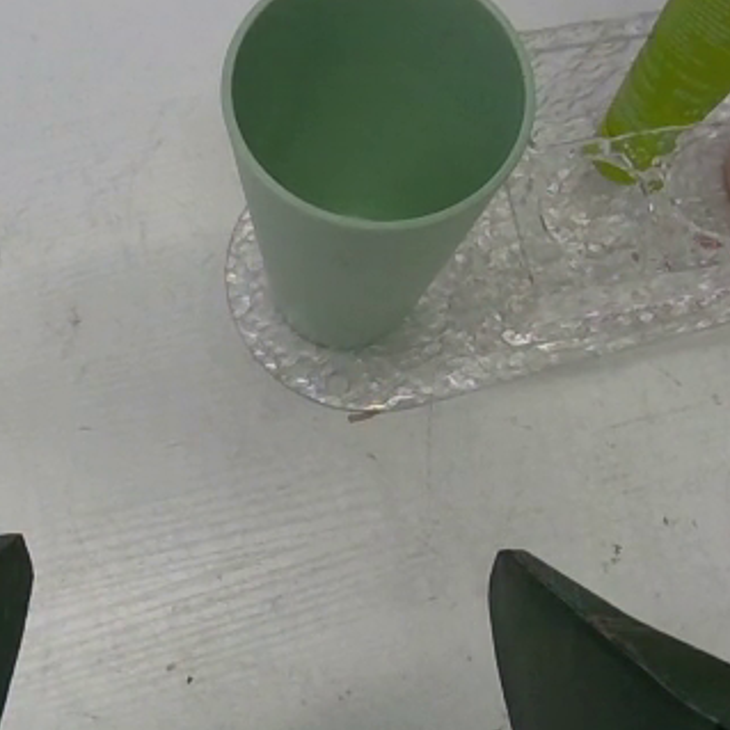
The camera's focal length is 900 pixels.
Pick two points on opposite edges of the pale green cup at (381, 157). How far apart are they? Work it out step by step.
True span ≈ 8.3 cm
Opposite edges: (230, 49), (472, 222)
Span in the image = sqrt((472 - 230)^2 + (222 - 49)^2) = 297 px
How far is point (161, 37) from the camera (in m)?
0.399
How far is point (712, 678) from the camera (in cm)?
9.0
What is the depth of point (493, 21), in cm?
25.4
